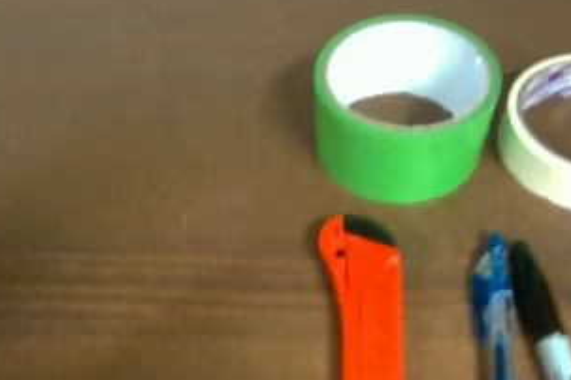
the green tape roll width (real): 83 mm
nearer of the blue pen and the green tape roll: The blue pen
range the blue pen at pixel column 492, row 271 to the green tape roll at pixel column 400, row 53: 134 mm
